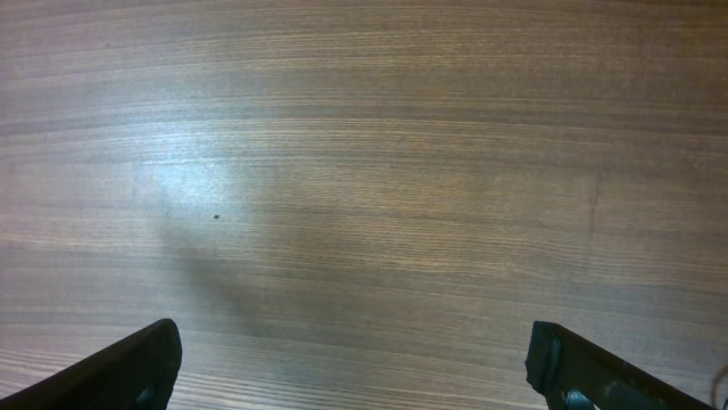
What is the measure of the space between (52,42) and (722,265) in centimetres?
75.0

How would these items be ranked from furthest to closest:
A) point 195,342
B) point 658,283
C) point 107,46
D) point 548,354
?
1. point 107,46
2. point 195,342
3. point 658,283
4. point 548,354

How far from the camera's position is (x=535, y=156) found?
0.357 m

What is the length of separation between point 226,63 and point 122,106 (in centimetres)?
13.6

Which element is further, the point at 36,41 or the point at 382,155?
the point at 36,41

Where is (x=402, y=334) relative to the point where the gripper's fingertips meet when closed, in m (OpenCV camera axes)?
(0.042, 0.095, 0.273)

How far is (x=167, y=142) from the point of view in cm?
41.3

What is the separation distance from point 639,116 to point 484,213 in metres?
0.171

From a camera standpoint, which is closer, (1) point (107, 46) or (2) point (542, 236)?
(2) point (542, 236)

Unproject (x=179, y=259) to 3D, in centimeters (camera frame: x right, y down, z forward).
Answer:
(-19.9, 6.0, 40.4)

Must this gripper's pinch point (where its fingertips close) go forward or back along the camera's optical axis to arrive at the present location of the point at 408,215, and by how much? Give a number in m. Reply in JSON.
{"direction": "forward", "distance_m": 0.277}

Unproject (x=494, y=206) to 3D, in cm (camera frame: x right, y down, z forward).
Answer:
(13.1, 0.2, 36.1)

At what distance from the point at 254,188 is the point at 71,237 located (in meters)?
0.232

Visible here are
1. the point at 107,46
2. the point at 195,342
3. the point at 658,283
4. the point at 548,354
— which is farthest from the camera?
the point at 107,46

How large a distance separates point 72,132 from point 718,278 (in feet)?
2.257

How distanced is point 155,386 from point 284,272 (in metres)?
0.306

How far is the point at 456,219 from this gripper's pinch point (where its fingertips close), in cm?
28.7

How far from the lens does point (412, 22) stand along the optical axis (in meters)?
0.380

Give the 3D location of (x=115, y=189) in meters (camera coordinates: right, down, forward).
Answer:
(-0.281, -0.017, 0.419)

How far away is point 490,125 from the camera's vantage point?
1.195ft

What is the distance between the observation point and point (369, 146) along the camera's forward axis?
1.248 ft

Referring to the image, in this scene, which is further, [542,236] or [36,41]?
[36,41]

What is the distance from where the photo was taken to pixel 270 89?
398 millimetres

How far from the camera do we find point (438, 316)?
363mm

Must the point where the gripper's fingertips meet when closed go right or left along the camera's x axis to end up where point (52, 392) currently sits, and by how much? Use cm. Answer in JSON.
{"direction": "left", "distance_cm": 4.9}

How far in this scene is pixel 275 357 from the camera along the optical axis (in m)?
0.385

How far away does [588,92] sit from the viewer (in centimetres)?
35.3
